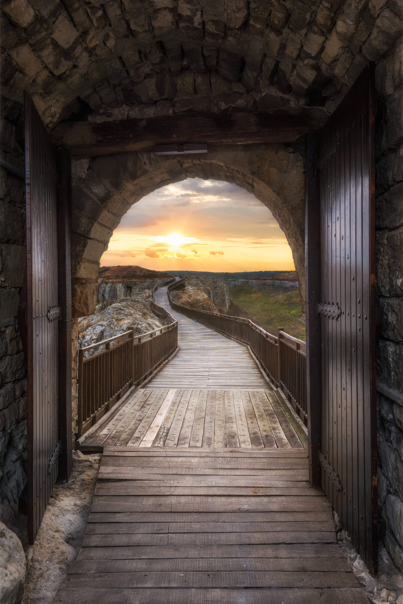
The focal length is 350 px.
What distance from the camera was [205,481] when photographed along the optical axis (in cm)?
319

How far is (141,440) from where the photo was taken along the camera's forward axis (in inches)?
153

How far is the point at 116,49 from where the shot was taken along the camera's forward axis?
9.27 ft

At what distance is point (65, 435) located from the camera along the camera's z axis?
129 inches

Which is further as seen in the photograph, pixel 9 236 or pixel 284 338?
pixel 284 338

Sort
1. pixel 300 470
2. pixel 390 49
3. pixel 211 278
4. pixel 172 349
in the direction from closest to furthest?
pixel 390 49, pixel 300 470, pixel 172 349, pixel 211 278

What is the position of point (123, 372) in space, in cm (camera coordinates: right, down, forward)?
(-128, 115, 565)

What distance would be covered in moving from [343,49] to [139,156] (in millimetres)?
1920

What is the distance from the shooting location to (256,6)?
248cm

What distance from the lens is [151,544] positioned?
2529mm

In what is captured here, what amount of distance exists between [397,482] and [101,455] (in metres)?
2.80

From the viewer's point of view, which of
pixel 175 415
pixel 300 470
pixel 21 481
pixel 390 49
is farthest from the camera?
pixel 175 415

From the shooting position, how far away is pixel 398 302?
2066 millimetres

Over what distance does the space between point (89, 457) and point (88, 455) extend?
5 cm

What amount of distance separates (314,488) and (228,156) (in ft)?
10.5

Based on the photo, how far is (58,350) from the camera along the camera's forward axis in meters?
3.27

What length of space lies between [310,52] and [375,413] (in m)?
2.58

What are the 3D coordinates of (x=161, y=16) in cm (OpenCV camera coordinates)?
(-30, -216, 261)

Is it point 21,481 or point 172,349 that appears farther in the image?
point 172,349

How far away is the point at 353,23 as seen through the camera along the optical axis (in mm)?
2146

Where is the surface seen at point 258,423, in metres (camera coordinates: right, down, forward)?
(0.74, 1.56, 4.43)

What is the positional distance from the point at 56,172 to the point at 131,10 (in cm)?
142
